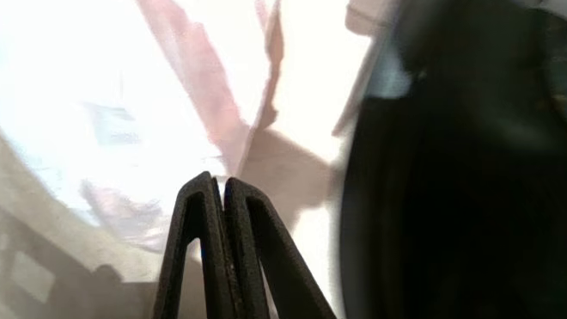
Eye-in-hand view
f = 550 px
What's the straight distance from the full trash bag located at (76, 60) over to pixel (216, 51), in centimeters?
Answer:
roughly 8.7 cm
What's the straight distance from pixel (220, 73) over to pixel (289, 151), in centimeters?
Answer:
roughly 12.1 cm
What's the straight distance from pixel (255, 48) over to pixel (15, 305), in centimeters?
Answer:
roughly 54.1 cm
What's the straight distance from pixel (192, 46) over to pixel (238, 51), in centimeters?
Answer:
roughly 3.2 cm
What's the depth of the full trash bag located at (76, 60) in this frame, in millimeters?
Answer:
Estimated at 337 mm.
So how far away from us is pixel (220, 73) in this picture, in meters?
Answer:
Maybe 0.346 m.
